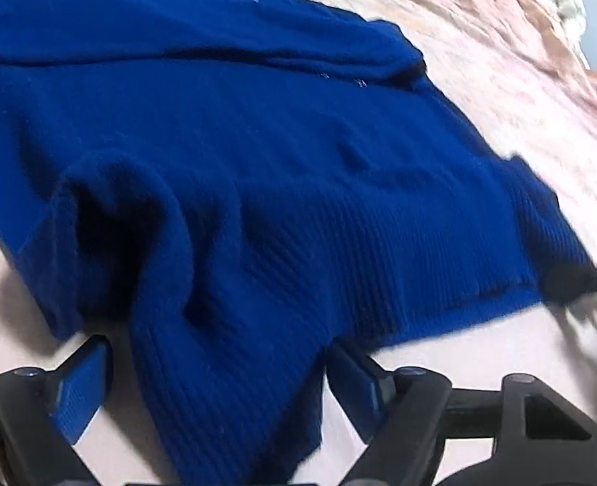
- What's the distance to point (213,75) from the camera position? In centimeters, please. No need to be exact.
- Somewhere near 30 cm.
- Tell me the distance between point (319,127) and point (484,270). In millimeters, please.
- Somewhere around 134 mm.
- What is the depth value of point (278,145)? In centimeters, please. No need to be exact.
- Looks like 27 cm.
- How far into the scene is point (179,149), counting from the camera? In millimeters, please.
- About 231 mm from the camera.
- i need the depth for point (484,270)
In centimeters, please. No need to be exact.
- 24 cm.
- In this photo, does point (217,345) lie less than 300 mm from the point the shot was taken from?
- Yep
